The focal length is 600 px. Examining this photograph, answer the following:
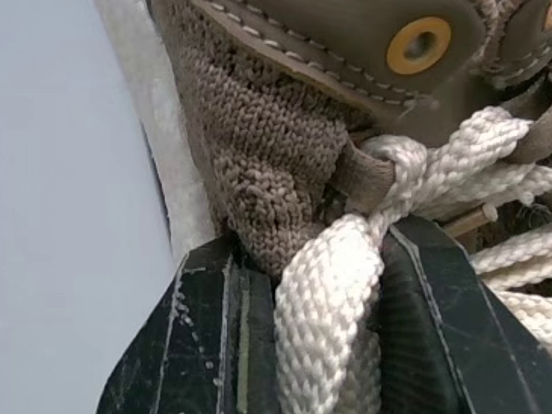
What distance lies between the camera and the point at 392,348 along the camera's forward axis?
7.4cm

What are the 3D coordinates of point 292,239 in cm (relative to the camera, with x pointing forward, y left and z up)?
(8.1, -0.2, -0.4)

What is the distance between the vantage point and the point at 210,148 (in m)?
0.08

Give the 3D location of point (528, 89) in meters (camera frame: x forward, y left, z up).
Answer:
(0.093, -0.039, 0.018)

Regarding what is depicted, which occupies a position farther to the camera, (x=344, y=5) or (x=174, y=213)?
(x=174, y=213)

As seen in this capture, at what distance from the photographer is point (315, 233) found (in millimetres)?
83

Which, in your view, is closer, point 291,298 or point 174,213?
point 291,298

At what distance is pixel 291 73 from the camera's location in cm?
7.5

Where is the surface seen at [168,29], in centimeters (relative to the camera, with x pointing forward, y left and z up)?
(8.4, 1.5, 2.6)

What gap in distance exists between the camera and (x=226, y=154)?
0.08 metres

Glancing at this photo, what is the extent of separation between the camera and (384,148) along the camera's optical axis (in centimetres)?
8.4

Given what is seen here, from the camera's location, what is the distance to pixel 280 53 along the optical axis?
74mm

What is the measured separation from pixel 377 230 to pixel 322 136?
15 millimetres

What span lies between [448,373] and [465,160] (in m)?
0.04

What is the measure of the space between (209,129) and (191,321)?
2.8 cm

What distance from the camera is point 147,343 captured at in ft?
0.22

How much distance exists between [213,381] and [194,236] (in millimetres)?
43

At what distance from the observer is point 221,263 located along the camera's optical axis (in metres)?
0.08

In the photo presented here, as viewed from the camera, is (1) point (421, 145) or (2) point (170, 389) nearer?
(2) point (170, 389)
